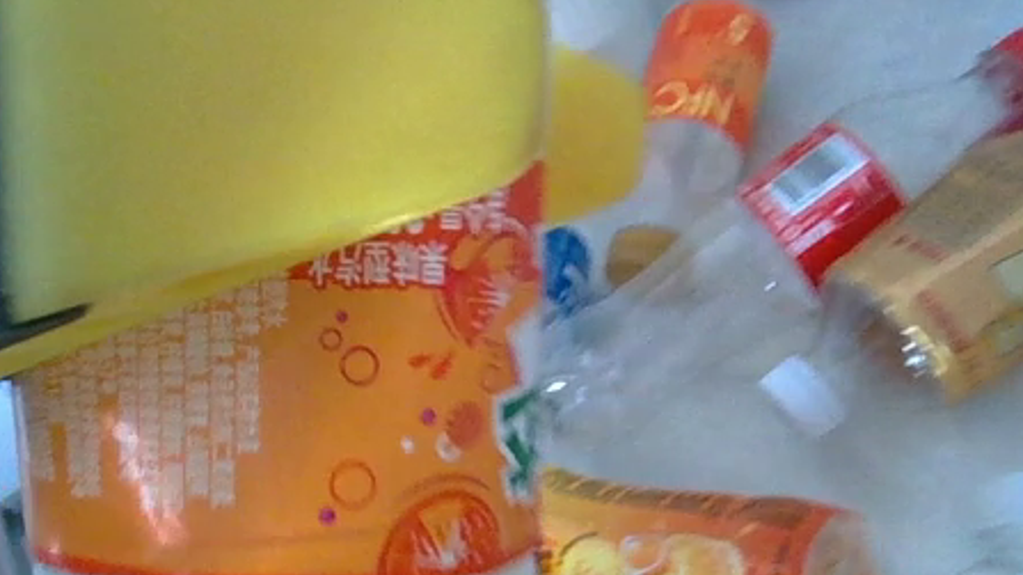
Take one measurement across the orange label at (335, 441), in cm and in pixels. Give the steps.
True size ≈ 5.2 cm
Edge pixels: (40, 560), (518, 368)
Size in pixels = √((518 − 40)² + (560 − 368)²) = 515 px
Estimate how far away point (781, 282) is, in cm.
36.4
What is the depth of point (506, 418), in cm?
8.8
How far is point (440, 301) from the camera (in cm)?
8.1
